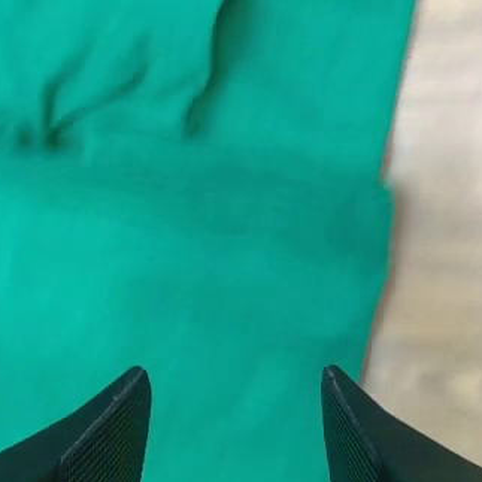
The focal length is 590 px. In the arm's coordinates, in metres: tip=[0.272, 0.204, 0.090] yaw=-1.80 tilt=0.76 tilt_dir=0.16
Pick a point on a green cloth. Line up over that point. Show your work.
Green cloth: at (130, 135)
Spot straight below the gripper: (308, 318)
Offset right in the picture ≈ -0.069 m
Offset up in the picture ≈ 0.069 m
Picture right, in the arm's axes = (cos(yaw), sin(yaw)) = (cos(-1.80), sin(-1.80)) = (-0.227, -0.974)
Picture up, in the arm's axes = (-sin(yaw), cos(yaw)) = (0.974, -0.227)
Move = offset right × picture right + offset up × picture up = -0.069 × (-0.227, -0.974) + 0.069 × (0.974, -0.227) = (0.083, 0.052) m
Goal = tip + move = (0.272, 0.204) + (0.083, 0.052) = (0.355, 0.256) m
Length of the move = √(0.083² + 0.052²) = 0.098 m
Lined up before moving (within 0.02 m)? 0.098 ≥ 0.02, so no
